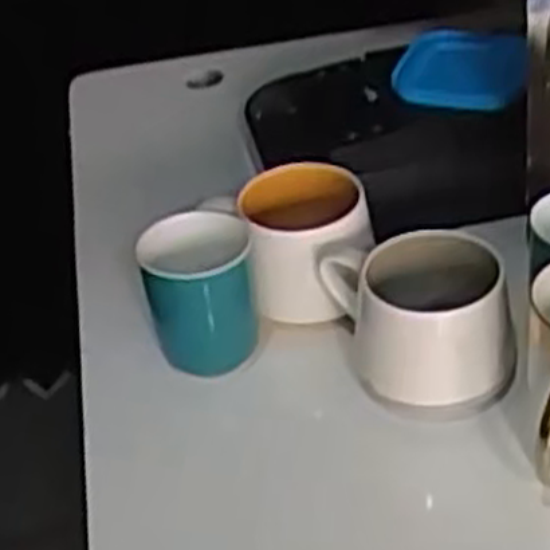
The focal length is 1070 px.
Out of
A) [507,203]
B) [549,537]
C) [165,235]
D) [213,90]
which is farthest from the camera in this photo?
[213,90]

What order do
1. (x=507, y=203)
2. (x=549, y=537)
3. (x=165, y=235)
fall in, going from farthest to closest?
(x=507, y=203), (x=165, y=235), (x=549, y=537)

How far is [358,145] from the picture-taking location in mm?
749

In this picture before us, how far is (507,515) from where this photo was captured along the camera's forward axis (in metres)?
0.548

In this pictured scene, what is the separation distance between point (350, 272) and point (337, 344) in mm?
53

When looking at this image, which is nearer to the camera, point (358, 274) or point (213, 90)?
point (358, 274)

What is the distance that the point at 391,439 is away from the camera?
597 mm

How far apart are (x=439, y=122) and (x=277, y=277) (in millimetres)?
190

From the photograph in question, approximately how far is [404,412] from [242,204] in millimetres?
163

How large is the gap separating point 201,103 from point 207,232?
1.173 ft

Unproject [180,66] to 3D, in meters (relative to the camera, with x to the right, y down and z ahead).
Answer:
(-0.088, -0.196, 1.018)

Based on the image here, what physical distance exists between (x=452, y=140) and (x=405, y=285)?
0.560ft

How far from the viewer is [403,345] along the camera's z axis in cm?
56.5

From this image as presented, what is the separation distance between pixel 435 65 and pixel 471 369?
11.50 inches

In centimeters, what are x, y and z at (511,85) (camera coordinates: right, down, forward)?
(16.2, -13.0, 73.0)

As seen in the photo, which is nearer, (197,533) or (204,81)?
(197,533)

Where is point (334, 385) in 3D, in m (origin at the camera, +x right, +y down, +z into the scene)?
(0.035, 0.065, 0.623)

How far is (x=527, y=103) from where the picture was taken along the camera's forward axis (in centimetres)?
67.8

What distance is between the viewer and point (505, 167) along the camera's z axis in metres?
0.692

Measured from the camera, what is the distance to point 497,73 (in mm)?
739

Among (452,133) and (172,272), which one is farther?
(452,133)

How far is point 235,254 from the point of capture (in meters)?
0.605

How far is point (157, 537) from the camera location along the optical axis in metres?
0.549
